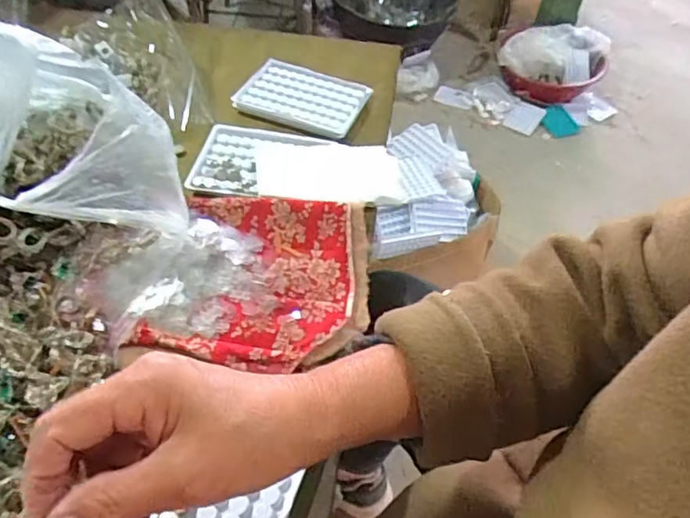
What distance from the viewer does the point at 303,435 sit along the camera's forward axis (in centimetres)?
24.9

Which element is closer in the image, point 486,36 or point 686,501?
point 686,501

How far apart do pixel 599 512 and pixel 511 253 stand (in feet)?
3.937

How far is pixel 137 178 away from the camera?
422 mm

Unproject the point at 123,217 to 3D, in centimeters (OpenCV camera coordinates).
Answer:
(-16.5, -3.1, 41.7)

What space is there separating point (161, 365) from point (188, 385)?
0.049 feet

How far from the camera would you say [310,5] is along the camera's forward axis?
7.071 ft

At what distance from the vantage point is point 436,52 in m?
1.926

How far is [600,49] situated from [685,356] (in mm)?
1829

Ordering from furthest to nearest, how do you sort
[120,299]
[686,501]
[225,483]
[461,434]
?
[120,299] → [461,434] → [225,483] → [686,501]

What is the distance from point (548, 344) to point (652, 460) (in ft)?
0.284

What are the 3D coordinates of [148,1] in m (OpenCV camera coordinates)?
(-0.220, -0.288, 0.622)

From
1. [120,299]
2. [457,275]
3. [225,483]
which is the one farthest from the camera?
[457,275]

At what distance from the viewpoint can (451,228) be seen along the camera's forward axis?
3.448ft

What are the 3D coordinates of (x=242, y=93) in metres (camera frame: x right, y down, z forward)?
(-0.111, -0.178, 0.600)

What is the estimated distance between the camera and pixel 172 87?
594mm

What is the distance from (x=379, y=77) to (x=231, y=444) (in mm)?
502

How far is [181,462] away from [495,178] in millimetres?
1506

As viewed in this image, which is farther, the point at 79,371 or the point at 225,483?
the point at 79,371

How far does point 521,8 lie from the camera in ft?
6.083

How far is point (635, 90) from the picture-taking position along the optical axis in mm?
1769

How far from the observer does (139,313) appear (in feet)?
1.351

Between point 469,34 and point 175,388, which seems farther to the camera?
point 469,34
